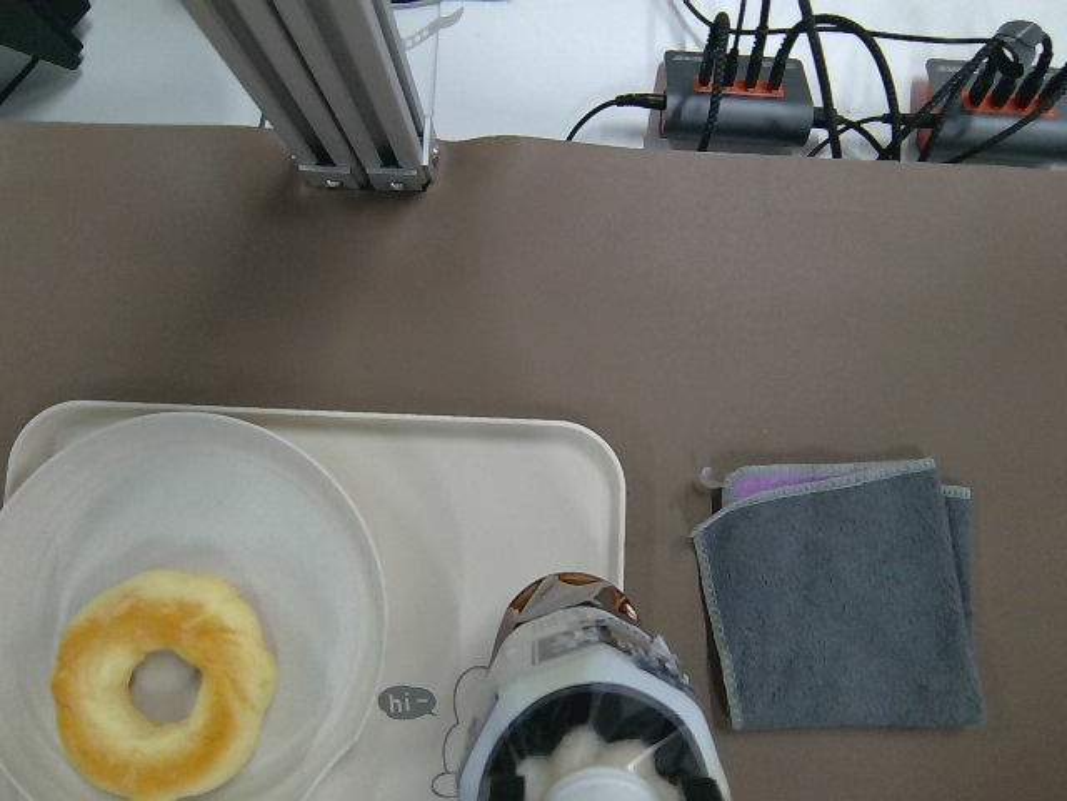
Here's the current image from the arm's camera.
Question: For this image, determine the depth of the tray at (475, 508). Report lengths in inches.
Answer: About 15.3 in.

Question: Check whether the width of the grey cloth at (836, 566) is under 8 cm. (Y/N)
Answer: N.

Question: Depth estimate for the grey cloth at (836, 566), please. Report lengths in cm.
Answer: About 37.9 cm.

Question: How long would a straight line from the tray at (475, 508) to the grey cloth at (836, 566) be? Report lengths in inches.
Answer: About 7.1 in.

